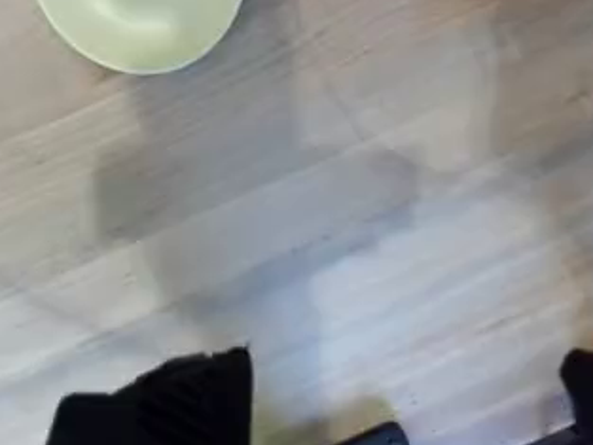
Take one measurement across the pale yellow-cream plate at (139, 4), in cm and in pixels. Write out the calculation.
Actual size ≈ 10.0 cm
Opposite edges: (48, 21), (233, 21)
Apparent size = 233 - 48 = 185 px
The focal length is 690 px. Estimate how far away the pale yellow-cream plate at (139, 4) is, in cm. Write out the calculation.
Distance from the camera = focal length * actual size / apparent size = 690 * 10.0 / 185 = 37.3 cm
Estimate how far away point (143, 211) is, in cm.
41.9
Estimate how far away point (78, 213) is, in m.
0.413
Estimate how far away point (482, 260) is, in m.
0.466
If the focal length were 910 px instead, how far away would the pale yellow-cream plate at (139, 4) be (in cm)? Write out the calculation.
Distance from the camera = focal length * actual size / apparent size = 910 * 10.0 / 185 = 49.2 cm
